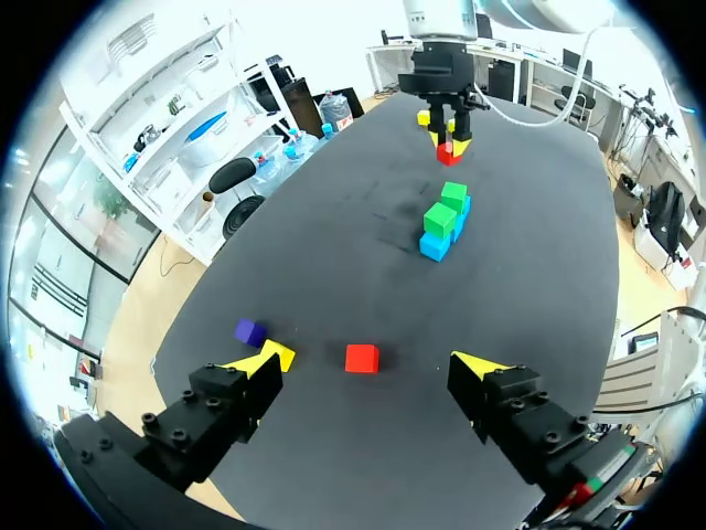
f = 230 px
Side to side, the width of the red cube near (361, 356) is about 0.034 metres.
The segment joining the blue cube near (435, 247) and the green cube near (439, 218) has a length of 0.039 metres.
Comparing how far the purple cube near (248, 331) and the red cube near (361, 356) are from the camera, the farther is the purple cube.
